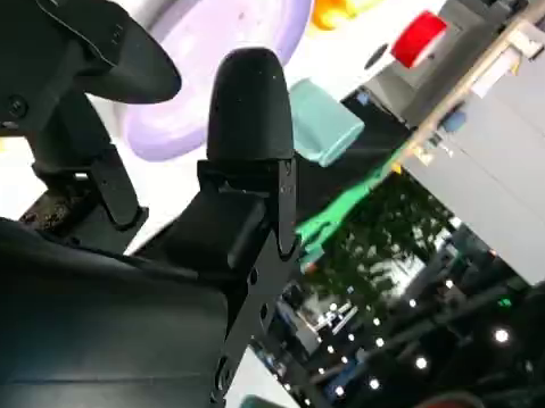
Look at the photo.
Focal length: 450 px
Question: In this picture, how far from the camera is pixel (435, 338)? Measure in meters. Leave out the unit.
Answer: 4.837

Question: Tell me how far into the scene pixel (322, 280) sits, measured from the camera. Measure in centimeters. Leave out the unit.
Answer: 467.9

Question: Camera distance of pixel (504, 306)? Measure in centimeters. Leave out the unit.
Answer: 451.9

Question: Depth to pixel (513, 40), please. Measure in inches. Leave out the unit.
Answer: 72.5

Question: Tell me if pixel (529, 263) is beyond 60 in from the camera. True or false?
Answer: True

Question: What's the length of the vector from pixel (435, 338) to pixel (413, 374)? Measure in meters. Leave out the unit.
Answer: 0.479

